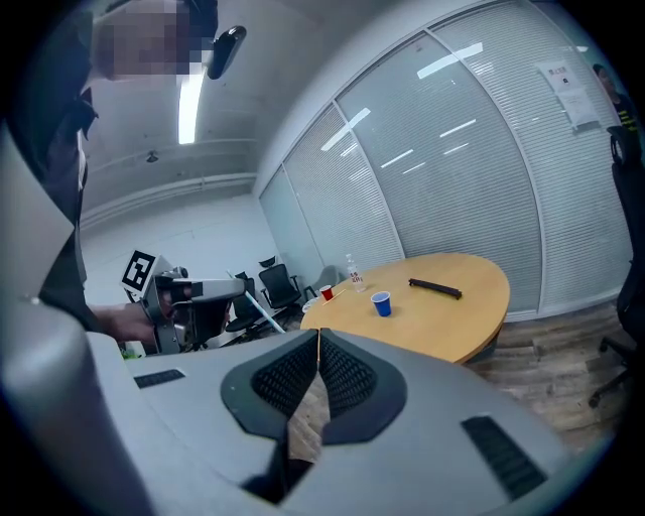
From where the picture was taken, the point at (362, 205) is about 4 ft away.
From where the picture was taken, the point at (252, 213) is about 9 ft away.
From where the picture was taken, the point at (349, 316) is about 2 ft away.
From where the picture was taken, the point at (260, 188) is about 8 ft away.
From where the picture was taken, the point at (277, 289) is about 9 ft away.
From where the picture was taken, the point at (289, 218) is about 7 ft away.
